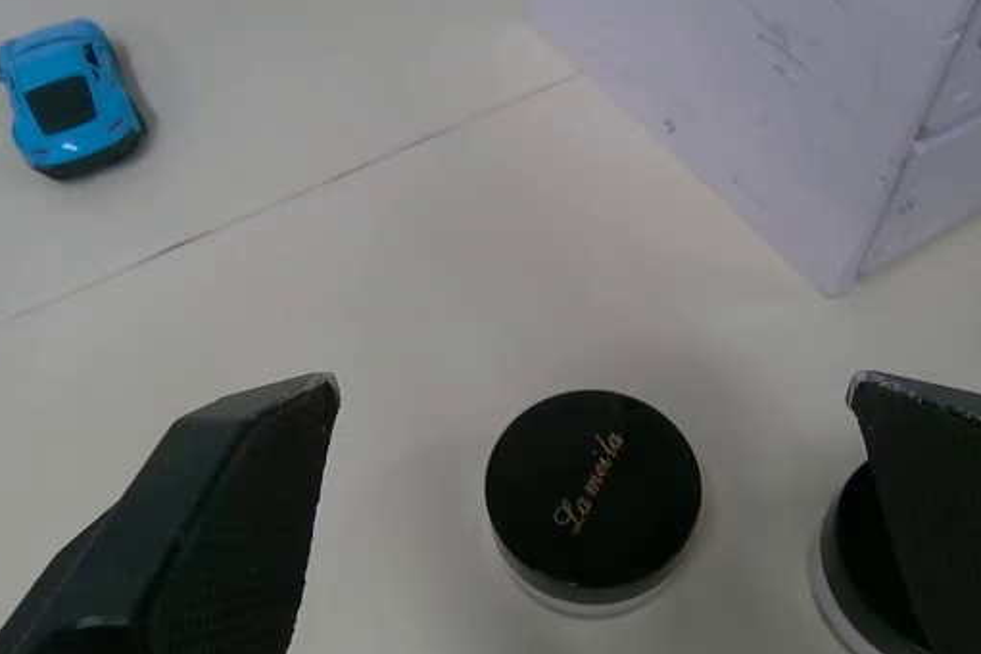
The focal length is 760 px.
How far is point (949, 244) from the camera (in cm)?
24.4
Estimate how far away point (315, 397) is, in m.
0.09
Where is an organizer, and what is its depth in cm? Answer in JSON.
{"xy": [813, 48], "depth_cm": 19.9}
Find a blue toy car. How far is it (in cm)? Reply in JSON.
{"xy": [68, 91], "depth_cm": 28.9}
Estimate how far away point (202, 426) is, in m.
0.07
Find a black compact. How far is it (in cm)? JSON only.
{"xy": [596, 490], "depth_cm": 17.7}
